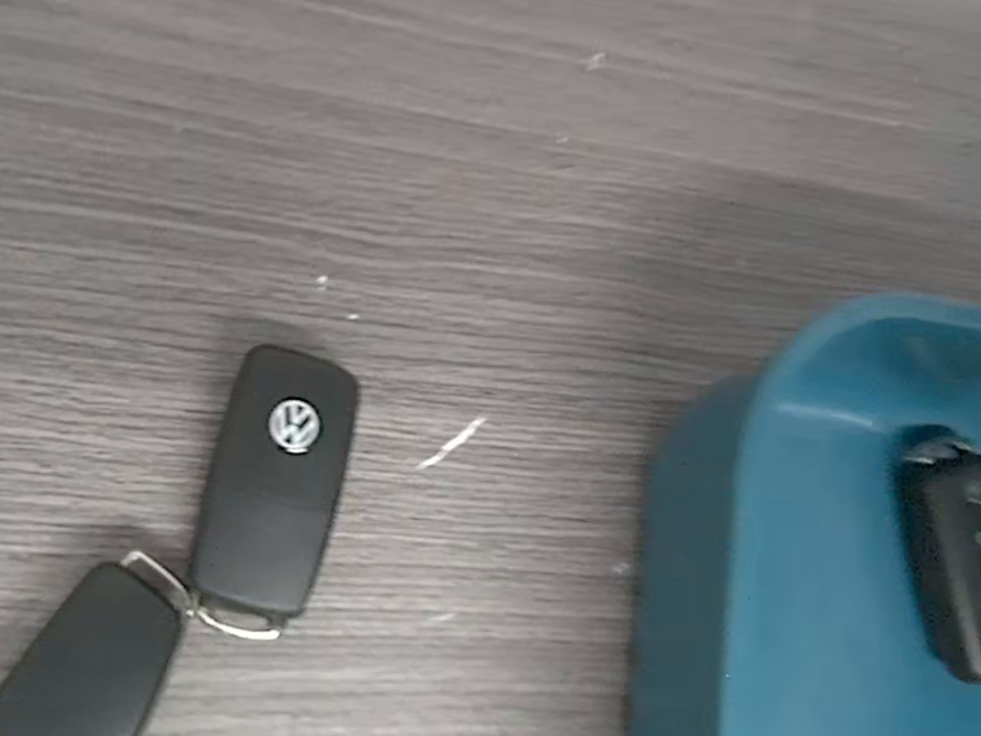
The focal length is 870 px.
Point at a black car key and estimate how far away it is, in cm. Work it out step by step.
Position in the image: (270, 482)
Edge pixels: (207, 478), (336, 510)
Size in pixels = √((336 - 207)² + (510 - 478)²) = 133 px
True size ≈ 3.4 cm
Depth = focal length · true size / size in pixels = 870 · 3.4 / 133 = 22.2 cm
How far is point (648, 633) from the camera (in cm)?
23.8
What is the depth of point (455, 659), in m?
0.24
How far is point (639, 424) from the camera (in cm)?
26.7
